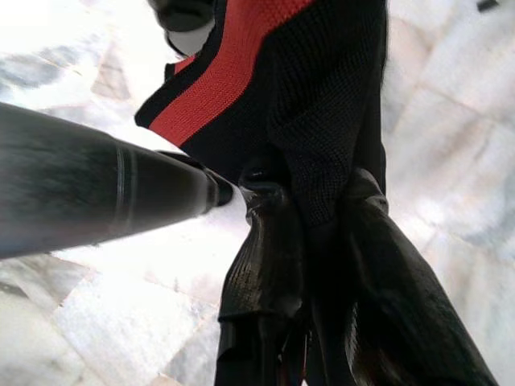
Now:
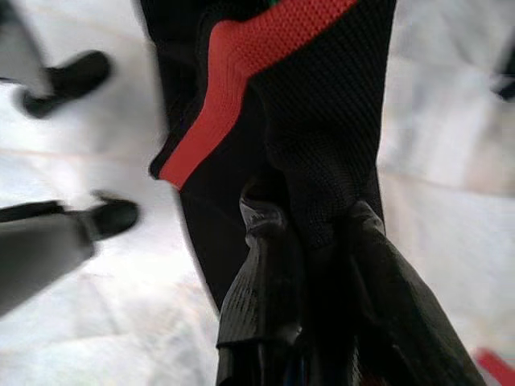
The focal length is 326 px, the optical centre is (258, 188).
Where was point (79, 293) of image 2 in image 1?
[160, 244]
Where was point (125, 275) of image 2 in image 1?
[201, 244]
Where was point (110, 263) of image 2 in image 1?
[193, 228]
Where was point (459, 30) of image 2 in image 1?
out of view
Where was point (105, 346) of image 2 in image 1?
[162, 297]
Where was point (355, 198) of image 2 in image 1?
on the gripper
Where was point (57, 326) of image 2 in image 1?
[134, 264]
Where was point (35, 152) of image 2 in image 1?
hidden
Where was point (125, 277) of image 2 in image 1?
[201, 245]
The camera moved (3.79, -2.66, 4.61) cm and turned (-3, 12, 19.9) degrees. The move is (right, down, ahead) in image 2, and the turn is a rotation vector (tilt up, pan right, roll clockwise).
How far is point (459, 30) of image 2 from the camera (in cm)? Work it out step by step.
Same point in image 1: out of view, so can't triangulate
Estimated depth ~ 80.0 cm
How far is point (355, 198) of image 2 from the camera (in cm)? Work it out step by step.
Same point in image 1: it moves with the camera, so can't triangulate
Estimated depth ~ 7.4 cm
